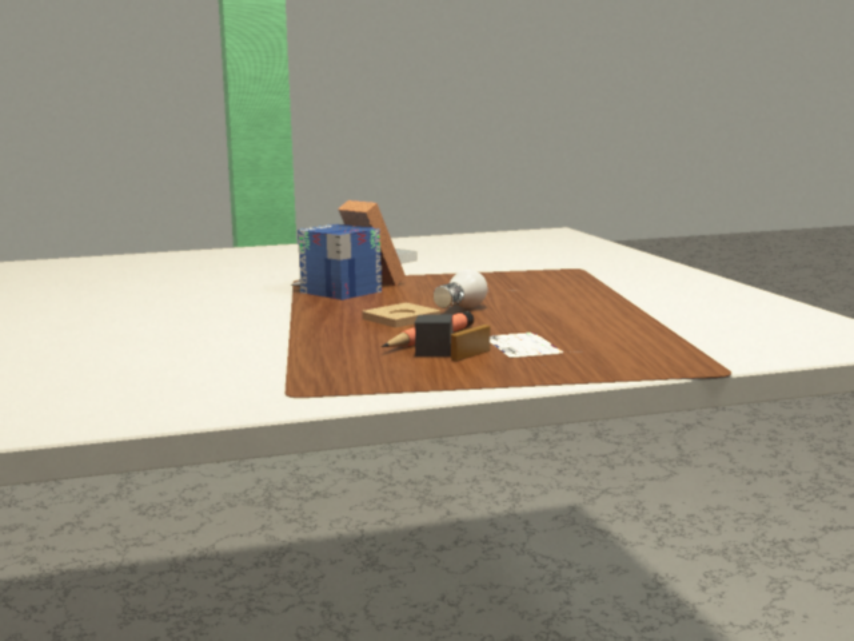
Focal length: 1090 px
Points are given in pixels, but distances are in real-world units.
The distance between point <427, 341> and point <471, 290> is 21 centimeters.
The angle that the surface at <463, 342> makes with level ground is 90 deg.
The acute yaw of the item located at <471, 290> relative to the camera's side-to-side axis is 56 deg.
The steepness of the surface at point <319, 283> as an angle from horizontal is 90 deg.
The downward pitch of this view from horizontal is 13 deg.
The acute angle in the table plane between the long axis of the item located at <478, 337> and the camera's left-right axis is 49 deg.
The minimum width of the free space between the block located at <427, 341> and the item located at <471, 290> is 14 centimeters.
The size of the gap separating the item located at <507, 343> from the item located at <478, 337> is 1 centimeter.
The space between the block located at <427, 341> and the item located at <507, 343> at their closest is 4 centimeters.
